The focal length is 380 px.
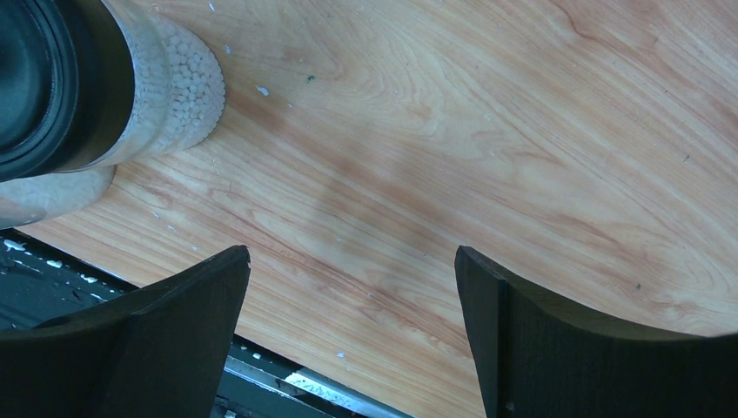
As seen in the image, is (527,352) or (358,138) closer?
(527,352)

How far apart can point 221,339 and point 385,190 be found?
0.12 meters

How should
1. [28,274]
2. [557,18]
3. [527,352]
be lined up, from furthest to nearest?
[28,274], [557,18], [527,352]

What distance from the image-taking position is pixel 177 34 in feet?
0.51

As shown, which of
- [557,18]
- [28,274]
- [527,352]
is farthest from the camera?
[28,274]

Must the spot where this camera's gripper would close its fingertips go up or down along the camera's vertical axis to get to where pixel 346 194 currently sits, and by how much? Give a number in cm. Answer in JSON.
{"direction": "up", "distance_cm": 2.6}

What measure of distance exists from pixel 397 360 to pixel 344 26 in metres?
0.20

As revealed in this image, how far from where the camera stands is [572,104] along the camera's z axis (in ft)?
0.67

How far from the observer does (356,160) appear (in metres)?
0.21

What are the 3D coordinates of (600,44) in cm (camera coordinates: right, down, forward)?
(12.4, -8.6, 19.6)

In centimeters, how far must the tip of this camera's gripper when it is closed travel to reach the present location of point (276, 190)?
8.0

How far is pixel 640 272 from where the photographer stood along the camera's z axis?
0.23 meters

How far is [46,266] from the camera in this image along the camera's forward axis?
0.708ft

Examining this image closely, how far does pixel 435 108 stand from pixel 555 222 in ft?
0.32

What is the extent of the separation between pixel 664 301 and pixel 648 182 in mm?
81

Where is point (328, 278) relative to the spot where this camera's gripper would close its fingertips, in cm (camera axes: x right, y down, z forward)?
(-1.6, 2.3, 7.4)

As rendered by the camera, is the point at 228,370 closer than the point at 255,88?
No

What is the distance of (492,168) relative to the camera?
8.29 inches

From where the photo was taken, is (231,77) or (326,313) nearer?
(231,77)

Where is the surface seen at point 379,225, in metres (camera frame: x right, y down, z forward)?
(0.008, 0.011, 0.216)

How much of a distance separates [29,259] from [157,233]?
0.251 ft

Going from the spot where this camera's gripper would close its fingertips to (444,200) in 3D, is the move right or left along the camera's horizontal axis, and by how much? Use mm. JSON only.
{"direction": "right", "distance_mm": 51}

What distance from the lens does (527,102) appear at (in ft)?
0.66

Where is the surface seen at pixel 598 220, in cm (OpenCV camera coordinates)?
(13.8, 0.8, 22.0)

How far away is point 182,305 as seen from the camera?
97 millimetres

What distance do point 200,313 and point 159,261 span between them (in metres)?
0.13

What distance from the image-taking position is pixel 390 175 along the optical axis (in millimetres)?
209
